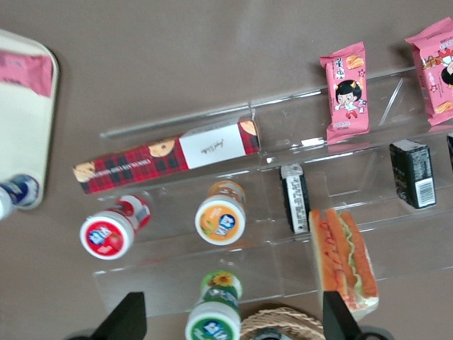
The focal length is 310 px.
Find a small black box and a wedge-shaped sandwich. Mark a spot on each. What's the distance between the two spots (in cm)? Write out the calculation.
Small black box: pixel (293, 198), depth ≈ 35.9 cm
Wedge-shaped sandwich: pixel (343, 264), depth ≈ 29.6 cm
Gap across the image ≈ 7.3 cm
Depth gap = 35.9 − 29.6 = 6.3 cm
Total distance = √(gap across the image² + depth gap²) = √(7.3² + 6.3²) = 9.6 cm
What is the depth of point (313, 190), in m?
0.498
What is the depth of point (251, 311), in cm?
56.5
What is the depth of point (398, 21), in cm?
43.1
